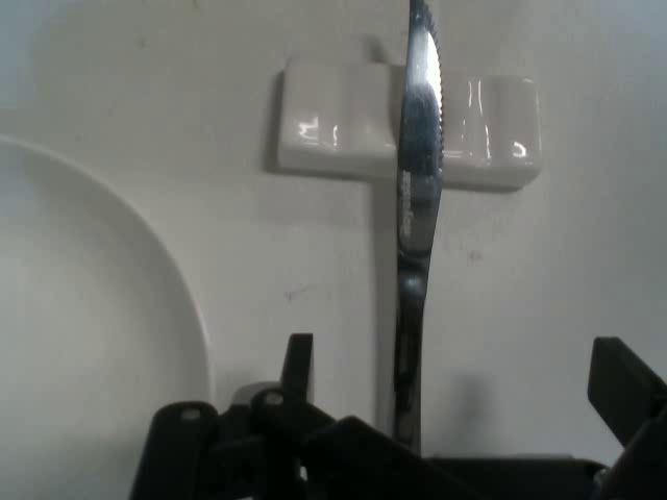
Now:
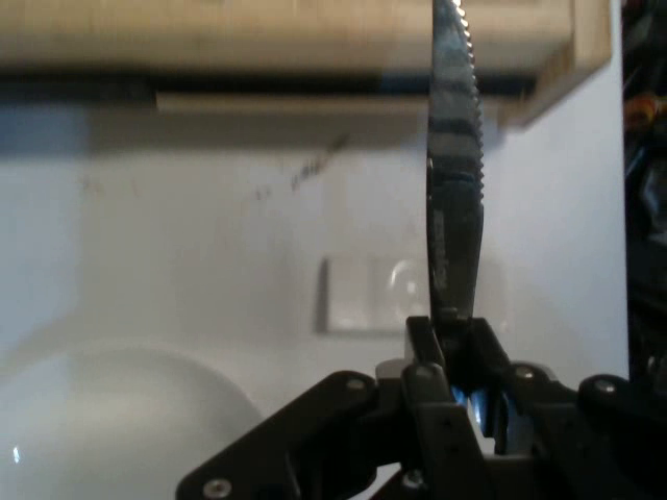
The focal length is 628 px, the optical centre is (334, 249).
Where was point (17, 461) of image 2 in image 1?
out of view
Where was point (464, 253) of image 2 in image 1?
moved
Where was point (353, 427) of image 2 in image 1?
moved
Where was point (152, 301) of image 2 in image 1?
[27, 110]
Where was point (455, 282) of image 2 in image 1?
moved
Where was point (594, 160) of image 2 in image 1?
out of view
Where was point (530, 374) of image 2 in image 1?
on the gripper
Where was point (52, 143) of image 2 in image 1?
out of view
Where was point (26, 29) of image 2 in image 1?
out of view
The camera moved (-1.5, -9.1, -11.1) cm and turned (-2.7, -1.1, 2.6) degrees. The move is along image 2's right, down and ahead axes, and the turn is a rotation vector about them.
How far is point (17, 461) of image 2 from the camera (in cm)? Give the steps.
In image 1: out of view, so can't triangulate
Depth by eye ≈ 33.6 cm
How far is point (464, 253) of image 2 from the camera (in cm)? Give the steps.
In image 1: it moved, so can't triangulate
Depth by eye ≈ 17.8 cm
